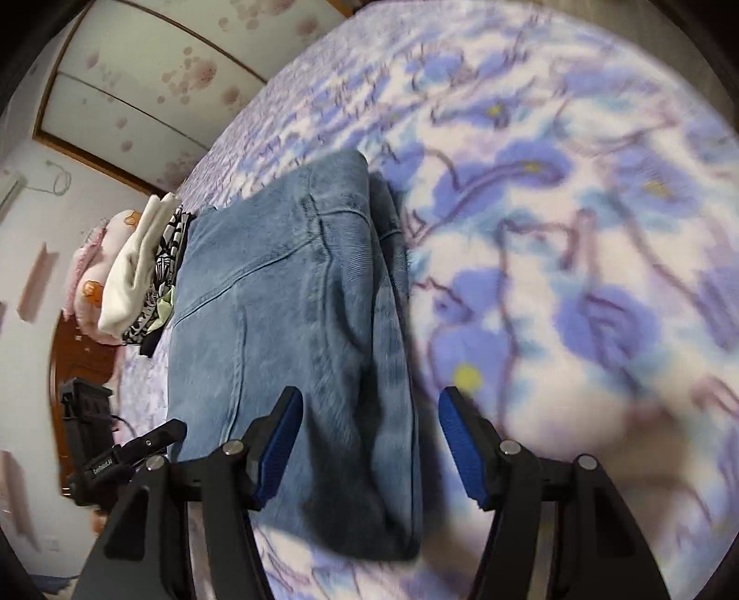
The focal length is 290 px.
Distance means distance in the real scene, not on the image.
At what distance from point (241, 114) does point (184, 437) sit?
130.2cm

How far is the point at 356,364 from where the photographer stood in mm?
130

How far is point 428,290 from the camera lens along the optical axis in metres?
0.140

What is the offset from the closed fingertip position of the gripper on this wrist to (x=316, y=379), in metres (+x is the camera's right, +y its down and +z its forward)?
(-0.027, -0.008, 0.001)

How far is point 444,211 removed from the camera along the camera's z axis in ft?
0.468

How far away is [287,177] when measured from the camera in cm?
18.6

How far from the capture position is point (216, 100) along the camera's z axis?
1270 millimetres

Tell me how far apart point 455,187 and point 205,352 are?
0.738 feet

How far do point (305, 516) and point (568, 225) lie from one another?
0.614 ft

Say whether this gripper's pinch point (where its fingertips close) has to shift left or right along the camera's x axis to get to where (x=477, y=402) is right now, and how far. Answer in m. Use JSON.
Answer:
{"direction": "right", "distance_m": 0.045}

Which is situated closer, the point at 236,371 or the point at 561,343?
the point at 561,343

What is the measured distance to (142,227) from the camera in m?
0.418

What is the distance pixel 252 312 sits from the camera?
186mm

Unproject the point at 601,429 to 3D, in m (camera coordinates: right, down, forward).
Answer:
(0.087, 0.042, 0.074)

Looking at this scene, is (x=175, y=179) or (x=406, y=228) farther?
(x=175, y=179)

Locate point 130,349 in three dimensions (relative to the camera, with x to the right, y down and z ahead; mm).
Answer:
(-854, 111, 738)

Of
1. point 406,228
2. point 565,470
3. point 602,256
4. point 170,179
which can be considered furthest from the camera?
point 170,179

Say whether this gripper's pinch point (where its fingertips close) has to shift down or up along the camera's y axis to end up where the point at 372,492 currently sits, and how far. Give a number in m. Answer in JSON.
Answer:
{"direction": "down", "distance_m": 0.043}

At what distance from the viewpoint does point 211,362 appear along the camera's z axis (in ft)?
0.667

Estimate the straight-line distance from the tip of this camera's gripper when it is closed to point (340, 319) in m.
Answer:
0.040

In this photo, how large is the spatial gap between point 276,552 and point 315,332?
177mm

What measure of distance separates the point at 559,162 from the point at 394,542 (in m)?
0.205

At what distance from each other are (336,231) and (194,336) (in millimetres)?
174

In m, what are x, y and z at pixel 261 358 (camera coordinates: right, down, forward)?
(-0.069, 0.026, 0.170)

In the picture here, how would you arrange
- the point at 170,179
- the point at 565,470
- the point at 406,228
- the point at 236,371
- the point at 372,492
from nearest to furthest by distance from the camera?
the point at 565,470
the point at 372,492
the point at 406,228
the point at 236,371
the point at 170,179

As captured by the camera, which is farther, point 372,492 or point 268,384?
point 268,384

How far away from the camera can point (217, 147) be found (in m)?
0.937
